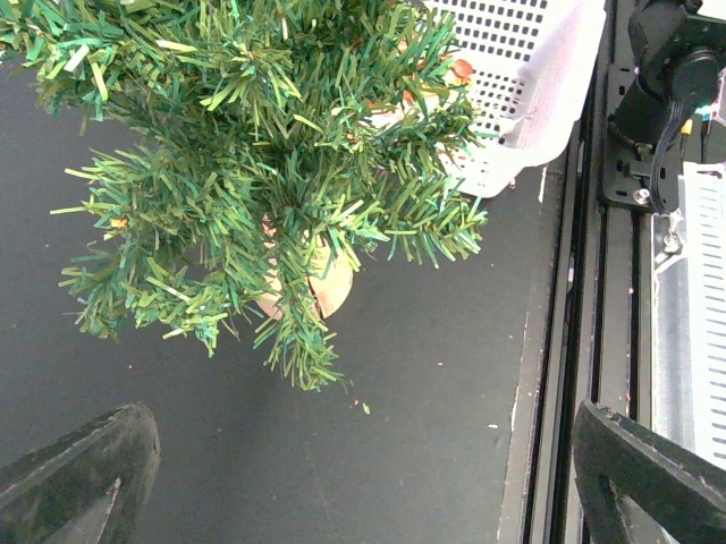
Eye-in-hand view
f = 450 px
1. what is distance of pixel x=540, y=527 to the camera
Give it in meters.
About 0.319 meters.
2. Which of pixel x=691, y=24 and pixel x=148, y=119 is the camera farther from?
Pixel x=691, y=24.
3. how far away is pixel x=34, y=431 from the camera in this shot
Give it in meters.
About 0.360 meters.
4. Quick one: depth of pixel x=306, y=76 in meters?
About 0.198 meters.
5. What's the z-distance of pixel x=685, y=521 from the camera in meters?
About 0.062 meters.
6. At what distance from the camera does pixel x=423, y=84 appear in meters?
About 0.173 meters.
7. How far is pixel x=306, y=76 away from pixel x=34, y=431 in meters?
About 0.365 meters.
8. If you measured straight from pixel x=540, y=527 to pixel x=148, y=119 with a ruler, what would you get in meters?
About 0.353 meters.
